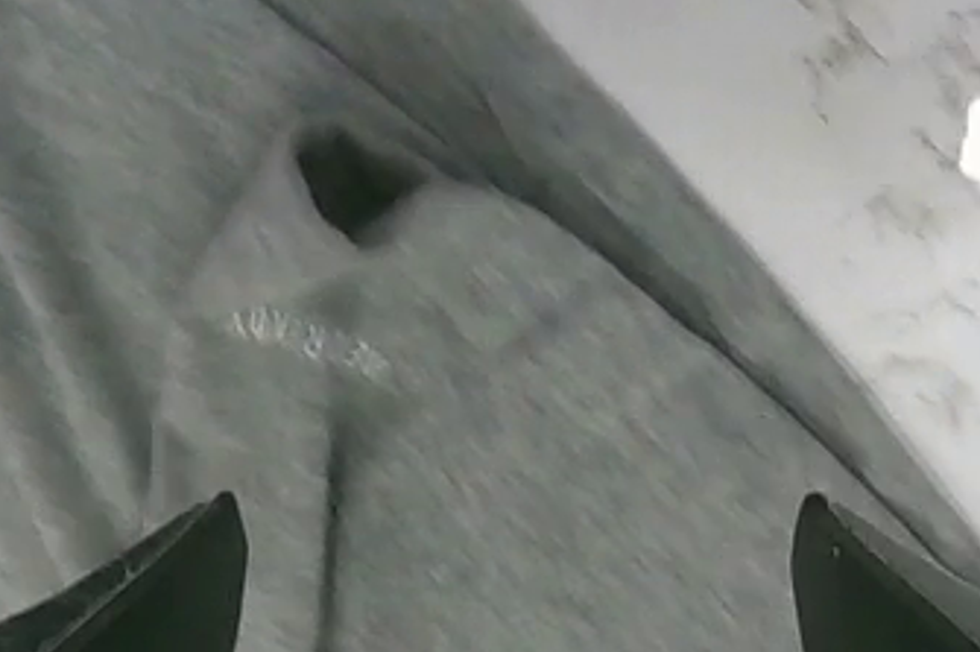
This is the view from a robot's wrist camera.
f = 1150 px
> How far is the grey cloth at pixel column 89, row 165 from my fingertips?
[A] 8 centimeters
[B] 5 centimeters
[C] 19 centimeters
[D] 12 centimeters
D
